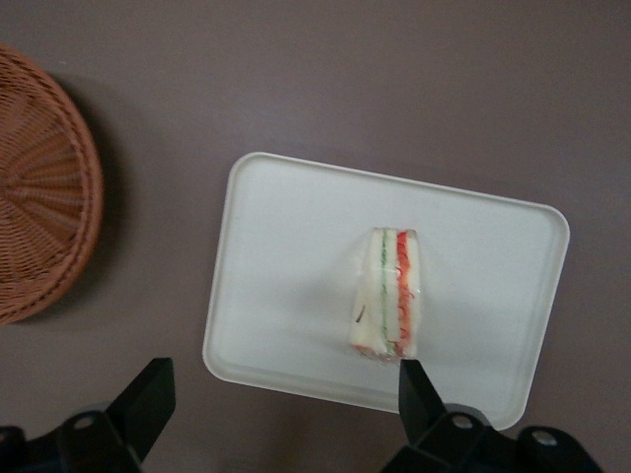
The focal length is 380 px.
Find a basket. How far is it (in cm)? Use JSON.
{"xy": [51, 179], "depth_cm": 42.2}
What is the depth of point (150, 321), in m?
0.45
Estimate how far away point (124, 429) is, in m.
0.11
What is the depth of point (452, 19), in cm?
40.5
